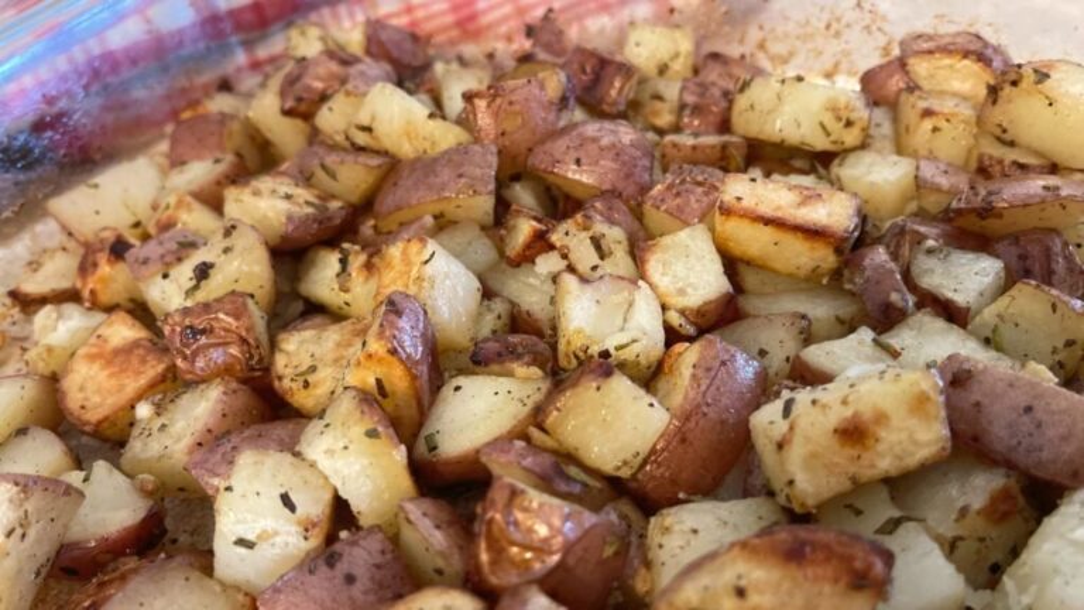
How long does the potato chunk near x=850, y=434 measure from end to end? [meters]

The length of the potato chunk near x=850, y=434 is about 0.028 metres.

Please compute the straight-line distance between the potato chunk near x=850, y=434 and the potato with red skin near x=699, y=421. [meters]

The real-world distance between the potato chunk near x=850, y=434 and the potato with red skin near x=699, y=421 is approximately 0.028 metres.

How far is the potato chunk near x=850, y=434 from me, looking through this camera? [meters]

Measured from the camera, the potato chunk near x=850, y=434 is 0.256 metres away.

